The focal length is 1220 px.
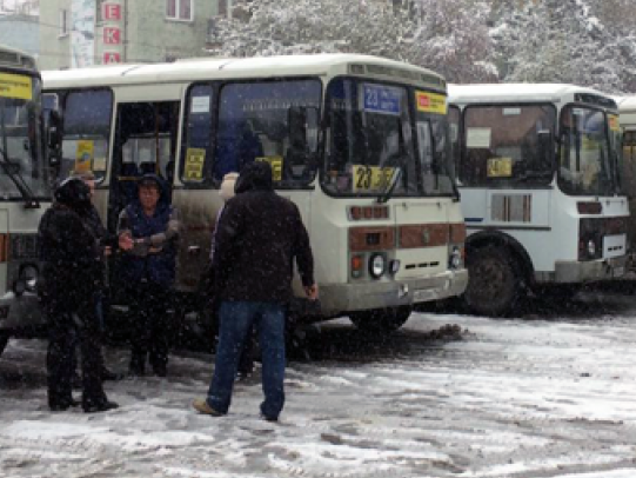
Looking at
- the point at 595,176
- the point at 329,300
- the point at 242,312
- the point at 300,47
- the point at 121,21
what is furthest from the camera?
the point at 121,21

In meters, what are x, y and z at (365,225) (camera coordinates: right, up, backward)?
(0.43, 0.12, -11.05)

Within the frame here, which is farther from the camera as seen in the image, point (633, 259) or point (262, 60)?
point (633, 259)

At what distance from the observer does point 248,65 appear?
11446 millimetres

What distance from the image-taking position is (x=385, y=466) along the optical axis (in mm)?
7175

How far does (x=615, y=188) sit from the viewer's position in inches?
607

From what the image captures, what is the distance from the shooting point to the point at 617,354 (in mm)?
11820

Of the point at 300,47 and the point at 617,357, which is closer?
the point at 617,357

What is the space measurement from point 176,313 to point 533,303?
21.6ft

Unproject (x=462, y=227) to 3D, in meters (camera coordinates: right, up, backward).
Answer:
(1.50, 0.12, -12.57)

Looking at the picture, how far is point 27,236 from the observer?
9908mm

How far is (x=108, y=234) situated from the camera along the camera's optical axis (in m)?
10.2

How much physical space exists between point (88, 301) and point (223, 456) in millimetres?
1976

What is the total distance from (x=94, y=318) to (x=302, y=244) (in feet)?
5.54

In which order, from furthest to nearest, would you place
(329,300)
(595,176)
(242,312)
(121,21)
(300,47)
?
1. (121,21)
2. (300,47)
3. (595,176)
4. (329,300)
5. (242,312)

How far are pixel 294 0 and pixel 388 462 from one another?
103 ft

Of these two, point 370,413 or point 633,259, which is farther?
point 633,259

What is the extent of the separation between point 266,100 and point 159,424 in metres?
3.87

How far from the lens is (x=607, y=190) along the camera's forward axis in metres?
15.2

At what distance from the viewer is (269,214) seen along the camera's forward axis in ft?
27.3

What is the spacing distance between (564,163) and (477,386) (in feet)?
17.4

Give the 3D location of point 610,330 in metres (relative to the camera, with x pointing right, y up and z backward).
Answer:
(3.35, -1.04, -13.85)

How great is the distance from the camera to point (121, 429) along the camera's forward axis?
829 centimetres
